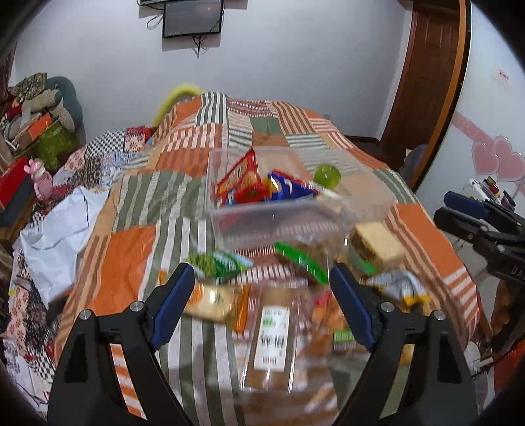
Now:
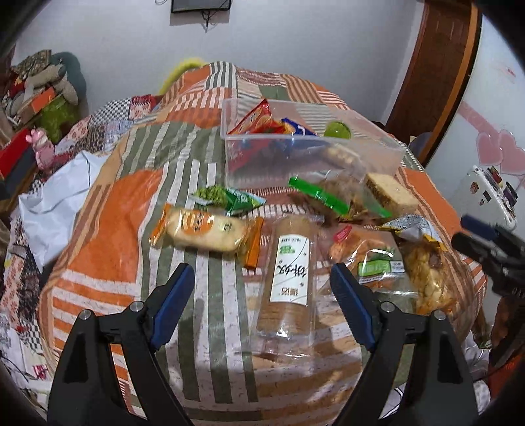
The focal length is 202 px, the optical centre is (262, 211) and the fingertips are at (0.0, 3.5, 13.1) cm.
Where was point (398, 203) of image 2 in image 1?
[383, 258]
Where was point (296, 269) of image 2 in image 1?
[276, 340]
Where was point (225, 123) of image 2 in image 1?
[213, 177]
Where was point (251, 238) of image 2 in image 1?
[239, 306]
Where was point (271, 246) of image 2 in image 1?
[257, 313]
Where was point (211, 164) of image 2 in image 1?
[201, 222]
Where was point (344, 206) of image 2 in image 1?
[325, 274]
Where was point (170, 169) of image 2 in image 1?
[162, 228]
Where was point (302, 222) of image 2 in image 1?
[284, 292]
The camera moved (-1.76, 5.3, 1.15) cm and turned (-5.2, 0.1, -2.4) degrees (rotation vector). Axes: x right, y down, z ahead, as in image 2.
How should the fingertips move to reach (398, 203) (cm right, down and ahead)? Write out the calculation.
In image 1: (383, 258)
Lens distortion: too large to triangulate
Depth by eye ~ 19.7 cm
Right of the camera ~ 15.8 cm
Down from the camera ~ -1.0 cm
From the fingertips = (right, down, depth) - fingertips = (15.8, -1.0, 19.7) - (0.0, 3.5, 13.1) = (15.8, -4.5, 6.6) cm
Between the fingers? no
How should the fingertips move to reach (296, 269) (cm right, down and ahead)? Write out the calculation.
In image 1: (276, 340)
Lens distortion: too large to triangulate
Depth by eye ~ 14.1 cm
Right of the camera ~ 2.5 cm
Down from the camera ~ 4.2 cm
From the fingertips = (right, down, depth) - fingertips = (2.5, 4.2, 14.1) - (0.0, 3.5, 13.1) = (2.5, 0.7, 1.0) cm
Between the fingers? maybe
